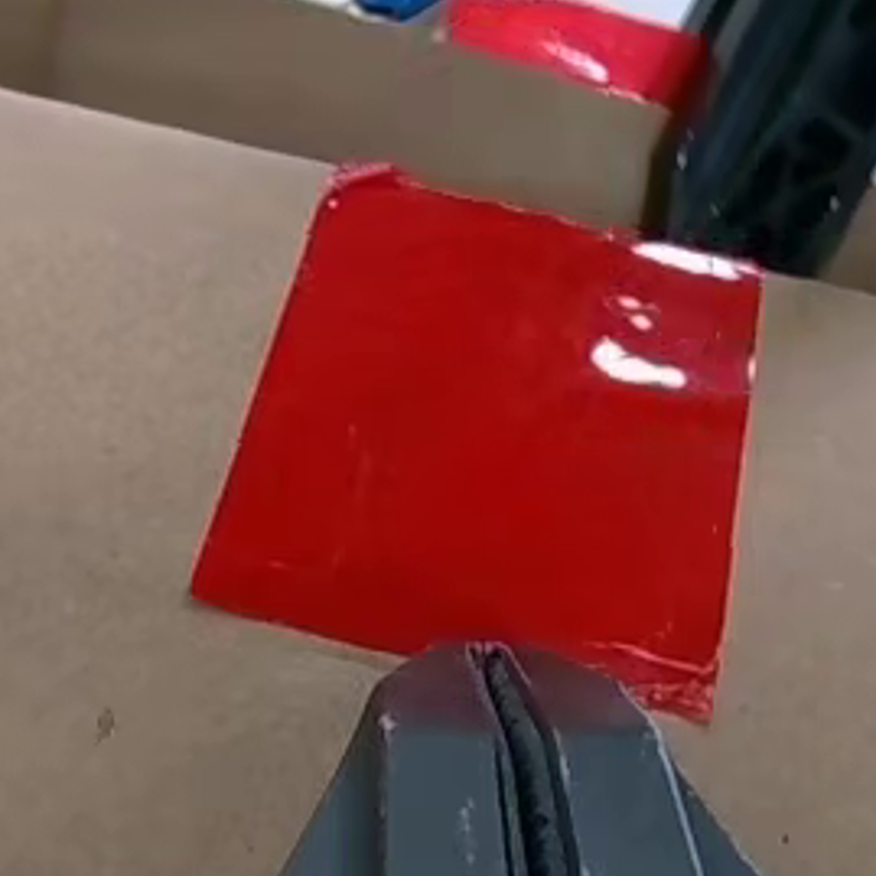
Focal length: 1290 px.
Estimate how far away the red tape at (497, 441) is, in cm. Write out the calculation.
True span ≈ 4.5 cm
Edge pixels: (258, 378), (737, 504)
Apparent span = √((737 - 258)² + (504 - 378)²) = 495 px
Depth = focal length × true span / apparent span = 1290 × 4.5 / 495 = 11.7 cm
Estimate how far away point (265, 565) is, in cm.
10.9
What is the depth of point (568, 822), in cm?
6.9
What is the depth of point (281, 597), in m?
0.108
